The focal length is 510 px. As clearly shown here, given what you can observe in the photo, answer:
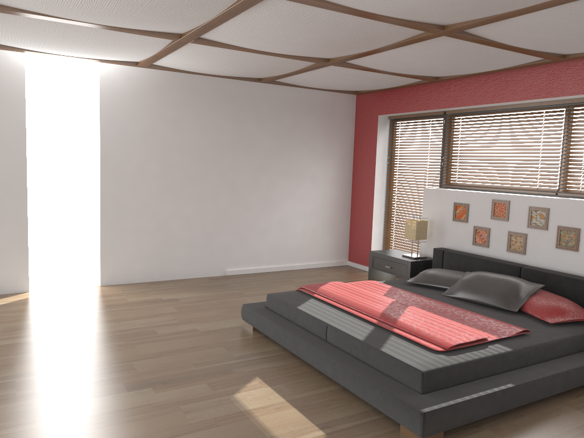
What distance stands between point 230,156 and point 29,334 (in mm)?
3074

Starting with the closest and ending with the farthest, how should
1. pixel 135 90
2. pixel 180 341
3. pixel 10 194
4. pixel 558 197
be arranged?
1. pixel 180 341
2. pixel 558 197
3. pixel 10 194
4. pixel 135 90

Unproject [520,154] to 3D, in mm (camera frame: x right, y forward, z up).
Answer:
(2330, 5147, 653)

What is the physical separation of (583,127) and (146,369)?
4240mm

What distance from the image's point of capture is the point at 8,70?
16.2 feet

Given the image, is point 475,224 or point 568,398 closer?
point 568,398

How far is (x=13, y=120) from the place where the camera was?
5.00m

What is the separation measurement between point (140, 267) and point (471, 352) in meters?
3.93

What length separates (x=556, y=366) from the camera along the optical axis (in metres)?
3.23

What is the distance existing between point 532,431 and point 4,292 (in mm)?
4865

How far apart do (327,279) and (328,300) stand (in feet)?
7.34

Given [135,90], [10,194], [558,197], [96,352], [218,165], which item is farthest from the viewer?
[218,165]

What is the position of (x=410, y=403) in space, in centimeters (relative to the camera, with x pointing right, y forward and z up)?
(62, 265, -97)

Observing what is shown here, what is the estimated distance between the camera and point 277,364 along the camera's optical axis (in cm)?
358

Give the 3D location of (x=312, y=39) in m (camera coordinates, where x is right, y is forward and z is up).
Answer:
(0.15, 3.68, 1.30)

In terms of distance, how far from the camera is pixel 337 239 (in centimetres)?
717

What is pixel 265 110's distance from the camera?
639 cm

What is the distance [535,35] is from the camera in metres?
3.43

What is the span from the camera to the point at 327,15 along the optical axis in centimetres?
322

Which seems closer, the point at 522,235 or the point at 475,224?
the point at 522,235

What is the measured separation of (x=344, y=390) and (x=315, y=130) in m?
4.25

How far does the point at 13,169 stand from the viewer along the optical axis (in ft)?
16.6

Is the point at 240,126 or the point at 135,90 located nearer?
the point at 135,90
